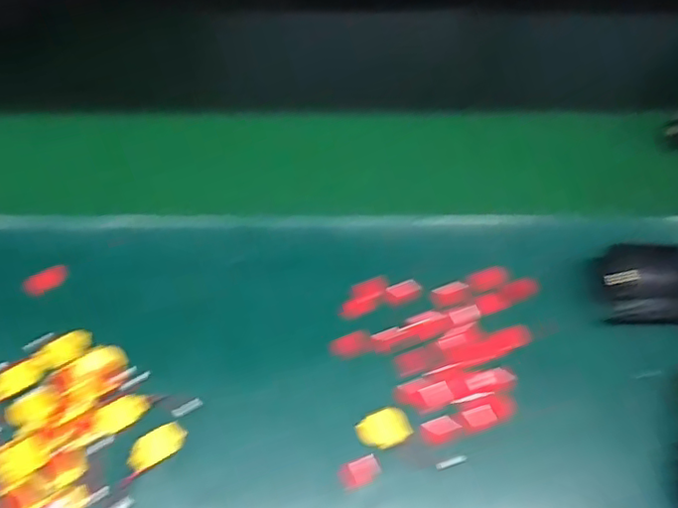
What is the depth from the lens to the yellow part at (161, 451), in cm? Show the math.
Opposite edges: (127, 464), (186, 430)
Physical span across the line of sight ~ 4.2 cm
Apparent span = sqrt((186 - 127)**2 + (464 - 430)**2) = 68 px
Focal length ~ 590 px
Distance from the camera = focal length * physical span / apparent span = 590 * 4.2 / 68 = 36.4 cm
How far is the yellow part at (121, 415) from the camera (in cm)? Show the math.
Opposite edges: (93, 431), (149, 401)
Physical span across the line of sight ~ 4.1 cm
Apparent span = sqrt((149 - 93)**2 + (431 - 401)**2) = 64 px
Distance from the camera = focal length * physical span / apparent span = 590 * 4.1 / 64 = 37.8 cm
